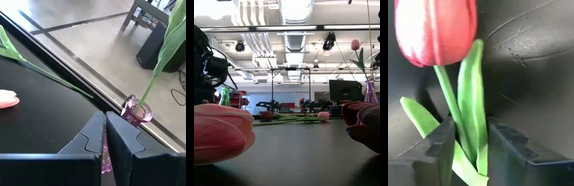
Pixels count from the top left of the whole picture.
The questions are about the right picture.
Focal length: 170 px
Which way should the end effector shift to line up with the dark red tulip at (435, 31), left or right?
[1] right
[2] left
[2]
